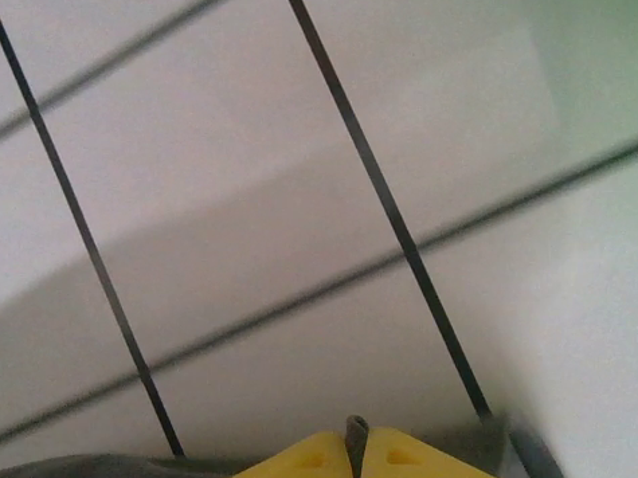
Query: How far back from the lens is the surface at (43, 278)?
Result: The depth is 192 mm.
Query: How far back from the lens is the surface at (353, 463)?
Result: The depth is 76 mm.
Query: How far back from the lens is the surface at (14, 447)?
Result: The depth is 196 mm.
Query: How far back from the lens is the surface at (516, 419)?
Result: The depth is 149 mm.
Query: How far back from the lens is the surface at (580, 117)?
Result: The depth is 145 mm.
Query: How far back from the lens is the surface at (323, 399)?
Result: The depth is 164 mm.
